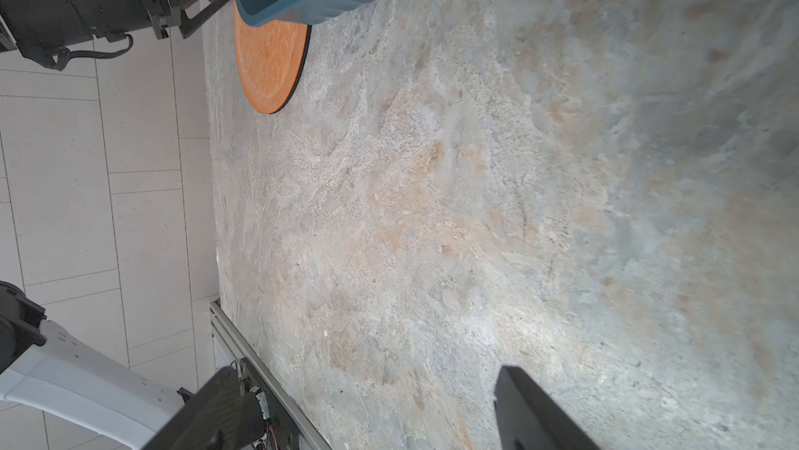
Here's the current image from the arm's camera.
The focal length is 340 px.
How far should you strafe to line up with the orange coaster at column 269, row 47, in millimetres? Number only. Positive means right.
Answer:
-122
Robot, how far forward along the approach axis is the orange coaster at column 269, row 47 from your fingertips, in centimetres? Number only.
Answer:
36.9
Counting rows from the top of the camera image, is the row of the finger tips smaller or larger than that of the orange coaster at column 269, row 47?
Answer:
larger
